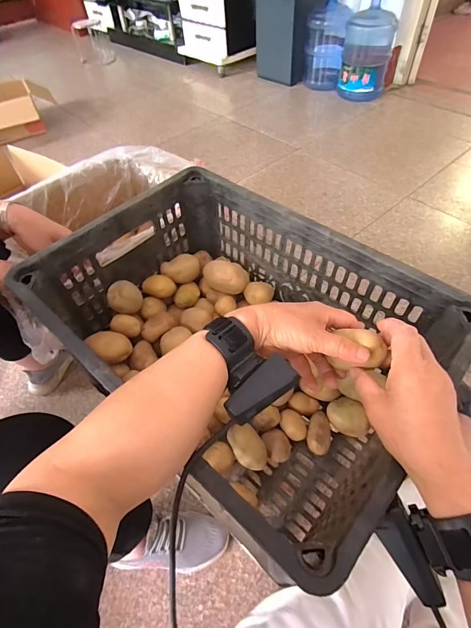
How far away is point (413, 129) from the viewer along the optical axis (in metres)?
1.82

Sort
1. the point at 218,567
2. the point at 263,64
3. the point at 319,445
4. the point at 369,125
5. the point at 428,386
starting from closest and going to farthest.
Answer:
the point at 428,386 → the point at 319,445 → the point at 218,567 → the point at 369,125 → the point at 263,64

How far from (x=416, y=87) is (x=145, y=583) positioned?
2.91m

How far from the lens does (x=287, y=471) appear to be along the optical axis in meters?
0.53

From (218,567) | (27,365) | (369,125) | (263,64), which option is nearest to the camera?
(218,567)

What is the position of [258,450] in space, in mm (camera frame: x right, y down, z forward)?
(34, 205, 508)

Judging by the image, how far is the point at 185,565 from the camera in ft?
2.18

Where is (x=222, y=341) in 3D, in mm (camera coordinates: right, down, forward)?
(-11, 24, 301)

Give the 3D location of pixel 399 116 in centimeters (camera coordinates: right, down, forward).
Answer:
(92.8, -111.7, 192.2)

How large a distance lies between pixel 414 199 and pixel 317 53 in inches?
51.95

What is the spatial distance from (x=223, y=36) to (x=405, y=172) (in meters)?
1.62

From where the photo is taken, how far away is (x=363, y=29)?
181.4 centimetres

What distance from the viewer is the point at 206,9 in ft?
7.22

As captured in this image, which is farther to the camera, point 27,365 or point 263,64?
point 263,64

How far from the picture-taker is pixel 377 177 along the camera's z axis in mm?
1523

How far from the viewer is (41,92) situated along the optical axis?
78.66 inches

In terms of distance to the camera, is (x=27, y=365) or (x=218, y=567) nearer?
(x=218, y=567)

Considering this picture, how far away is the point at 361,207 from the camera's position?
1.40 meters

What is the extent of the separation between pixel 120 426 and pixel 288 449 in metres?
0.36

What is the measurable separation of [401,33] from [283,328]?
2.47 meters

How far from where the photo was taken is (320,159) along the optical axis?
5.448ft

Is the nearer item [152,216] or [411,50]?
[152,216]

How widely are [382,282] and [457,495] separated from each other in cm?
27.1
